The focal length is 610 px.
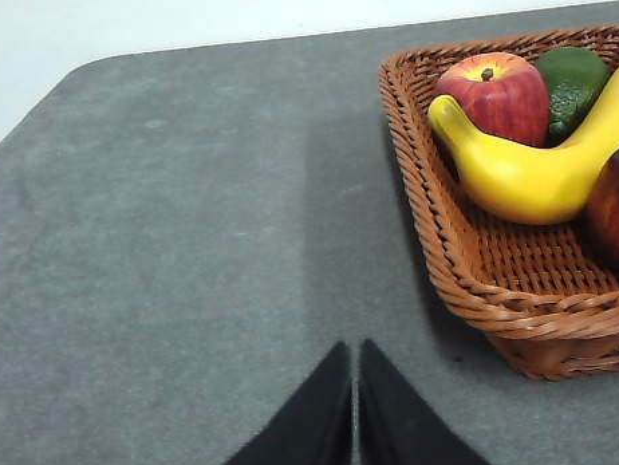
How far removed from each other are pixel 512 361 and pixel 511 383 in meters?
0.012

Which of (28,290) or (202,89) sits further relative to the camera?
(202,89)

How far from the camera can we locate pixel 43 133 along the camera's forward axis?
54.9 cm

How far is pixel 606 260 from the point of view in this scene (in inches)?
11.24

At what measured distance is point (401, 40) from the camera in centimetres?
64.9

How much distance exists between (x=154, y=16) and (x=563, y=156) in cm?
52.9

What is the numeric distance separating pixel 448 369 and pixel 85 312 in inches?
7.54

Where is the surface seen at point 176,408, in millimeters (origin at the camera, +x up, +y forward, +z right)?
(-76, 272, -57)

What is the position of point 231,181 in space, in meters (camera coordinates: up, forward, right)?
(0.036, 0.434, -0.055)

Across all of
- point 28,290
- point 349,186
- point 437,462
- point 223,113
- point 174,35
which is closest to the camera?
point 437,462

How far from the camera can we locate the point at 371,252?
1.125 ft

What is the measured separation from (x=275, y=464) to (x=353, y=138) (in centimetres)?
39.9

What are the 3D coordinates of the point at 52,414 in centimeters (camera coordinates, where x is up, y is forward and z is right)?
(-7.9, 27.9, -11.1)

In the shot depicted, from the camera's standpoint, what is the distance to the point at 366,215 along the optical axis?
1.231 ft

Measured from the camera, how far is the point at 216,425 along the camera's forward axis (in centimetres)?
26.0

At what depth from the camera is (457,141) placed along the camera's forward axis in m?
0.290

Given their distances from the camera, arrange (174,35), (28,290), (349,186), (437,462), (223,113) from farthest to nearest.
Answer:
(174,35) → (223,113) → (349,186) → (28,290) → (437,462)

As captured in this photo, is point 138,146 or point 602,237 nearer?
point 602,237

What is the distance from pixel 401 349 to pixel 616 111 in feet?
0.594

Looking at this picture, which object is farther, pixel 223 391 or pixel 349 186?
pixel 349 186

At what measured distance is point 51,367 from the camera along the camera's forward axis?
0.993 feet

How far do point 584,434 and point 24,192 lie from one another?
40.1 centimetres

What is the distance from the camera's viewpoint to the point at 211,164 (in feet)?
1.507
